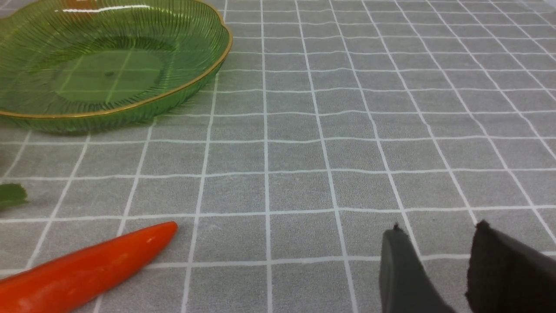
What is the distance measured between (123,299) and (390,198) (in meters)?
0.19

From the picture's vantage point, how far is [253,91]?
14.95 inches

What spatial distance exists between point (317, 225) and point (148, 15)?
0.34m

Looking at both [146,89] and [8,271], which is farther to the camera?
[146,89]

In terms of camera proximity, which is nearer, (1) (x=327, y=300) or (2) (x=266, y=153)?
(1) (x=327, y=300)

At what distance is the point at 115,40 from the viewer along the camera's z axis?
442 mm

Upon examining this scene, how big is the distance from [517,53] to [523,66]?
0.098 ft

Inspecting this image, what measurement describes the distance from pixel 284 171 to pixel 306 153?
2.7 centimetres

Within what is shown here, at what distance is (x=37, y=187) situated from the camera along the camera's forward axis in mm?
283

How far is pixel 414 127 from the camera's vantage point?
1.135 feet

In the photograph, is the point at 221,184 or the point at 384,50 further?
the point at 384,50

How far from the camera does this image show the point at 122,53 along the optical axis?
1.389 ft

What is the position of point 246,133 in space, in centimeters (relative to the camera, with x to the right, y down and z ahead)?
(-3.3, -2.6, 33.4)

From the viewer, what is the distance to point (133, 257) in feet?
0.74

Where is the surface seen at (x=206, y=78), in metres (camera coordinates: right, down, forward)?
(-0.070, -0.075, 0.347)

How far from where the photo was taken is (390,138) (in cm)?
33.5

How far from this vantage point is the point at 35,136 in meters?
0.32
